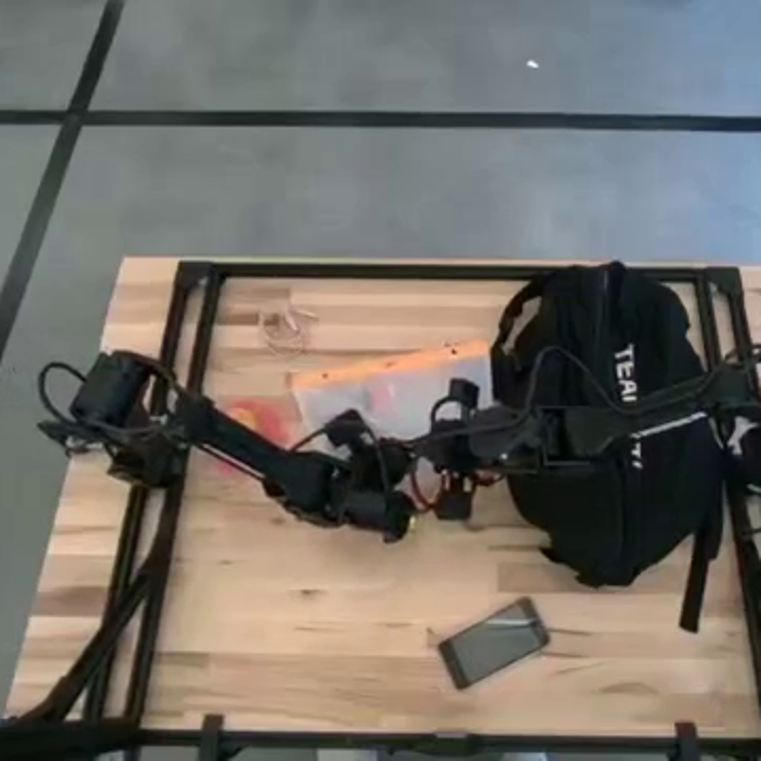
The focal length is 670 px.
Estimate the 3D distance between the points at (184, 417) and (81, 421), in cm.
9.9
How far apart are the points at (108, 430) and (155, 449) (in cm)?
24.3
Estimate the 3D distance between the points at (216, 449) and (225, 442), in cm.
1.1
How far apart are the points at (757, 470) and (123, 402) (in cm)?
78.2
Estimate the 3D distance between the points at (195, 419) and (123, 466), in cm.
27.3
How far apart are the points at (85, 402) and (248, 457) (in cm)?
17.2
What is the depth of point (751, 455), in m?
0.91
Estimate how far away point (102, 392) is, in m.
0.68
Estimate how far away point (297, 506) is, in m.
0.83
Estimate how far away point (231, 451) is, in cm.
73.5
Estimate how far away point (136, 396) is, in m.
0.70
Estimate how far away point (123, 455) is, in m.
0.89
